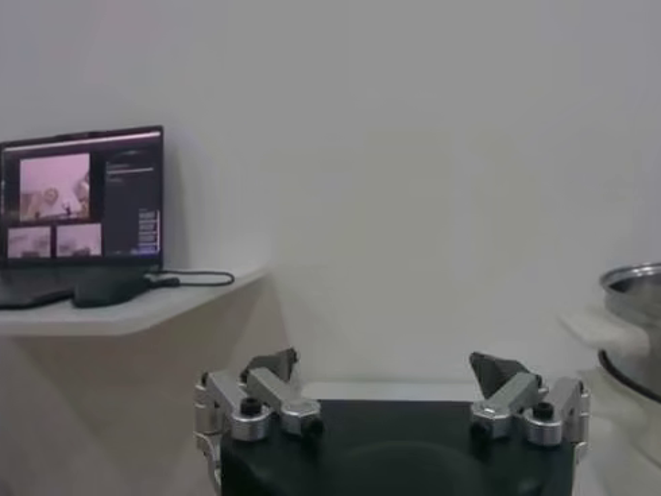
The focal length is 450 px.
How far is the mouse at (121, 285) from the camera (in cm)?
54.9
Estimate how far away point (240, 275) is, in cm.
71.0
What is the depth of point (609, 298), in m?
0.39
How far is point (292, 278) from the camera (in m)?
0.80
